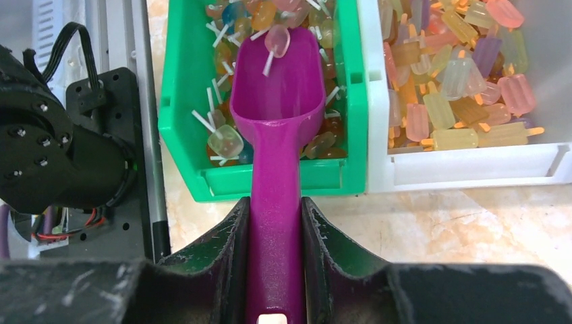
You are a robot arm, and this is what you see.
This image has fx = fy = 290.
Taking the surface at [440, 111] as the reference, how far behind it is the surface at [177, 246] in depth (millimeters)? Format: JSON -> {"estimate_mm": 40}
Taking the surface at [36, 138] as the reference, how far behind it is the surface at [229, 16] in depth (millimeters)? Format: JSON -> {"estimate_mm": 68}
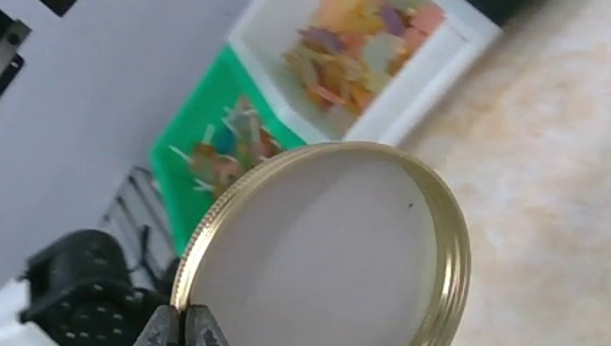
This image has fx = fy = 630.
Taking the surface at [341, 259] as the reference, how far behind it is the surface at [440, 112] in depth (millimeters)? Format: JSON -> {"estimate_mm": 277}
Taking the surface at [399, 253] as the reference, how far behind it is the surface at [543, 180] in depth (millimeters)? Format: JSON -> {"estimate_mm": 197}
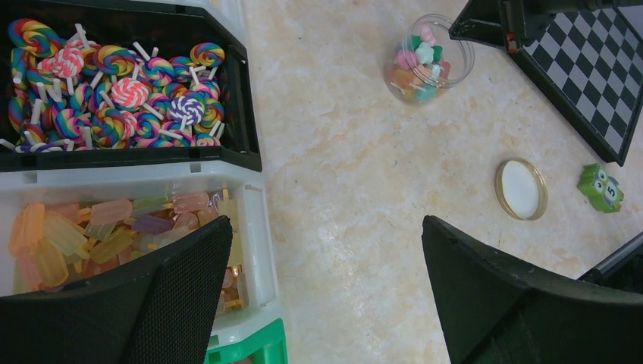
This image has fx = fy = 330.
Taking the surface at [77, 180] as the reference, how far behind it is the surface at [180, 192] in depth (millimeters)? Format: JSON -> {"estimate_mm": 49}
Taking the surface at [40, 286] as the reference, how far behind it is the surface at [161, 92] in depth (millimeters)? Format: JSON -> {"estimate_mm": 61}
